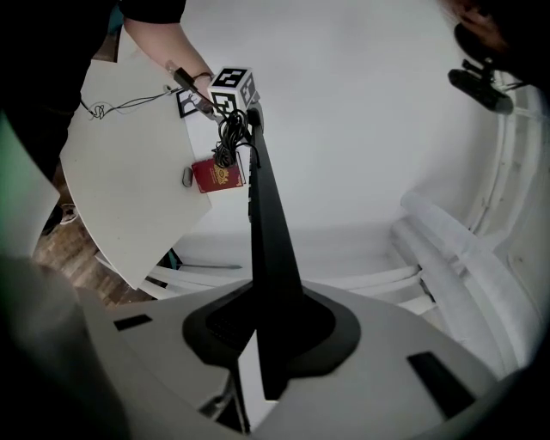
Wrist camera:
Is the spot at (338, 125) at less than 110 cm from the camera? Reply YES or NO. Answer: YES.
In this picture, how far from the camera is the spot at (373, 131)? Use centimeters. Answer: About 47.6 cm.
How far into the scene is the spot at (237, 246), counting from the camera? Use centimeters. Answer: About 97.8 cm.
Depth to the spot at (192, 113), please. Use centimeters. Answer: About 51.0 cm.
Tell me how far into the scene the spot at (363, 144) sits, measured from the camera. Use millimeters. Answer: About 522 mm.
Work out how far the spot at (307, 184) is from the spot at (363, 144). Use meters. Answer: About 0.357 m.
